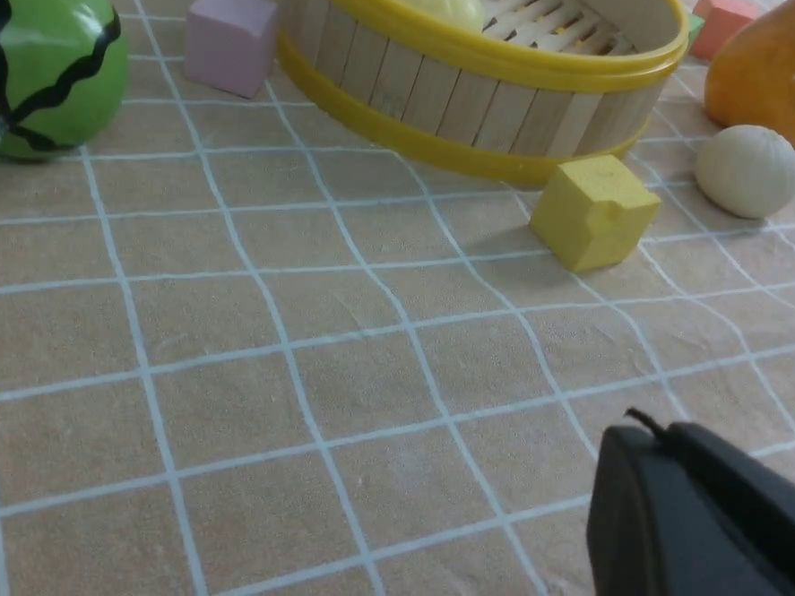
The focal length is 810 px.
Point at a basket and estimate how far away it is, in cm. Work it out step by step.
Position in the image: (510, 99)
Edge pixels: (282, 68), (675, 68)
Apparent span = 675 - 282 = 393 px
Actual span ≈ 18.6 cm
Distance from the camera = focal length · actual span / apparent span = 810 · 18.6 / 393 = 38.3 cm
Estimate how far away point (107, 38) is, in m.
0.286
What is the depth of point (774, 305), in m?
0.364
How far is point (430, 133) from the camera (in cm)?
37.0
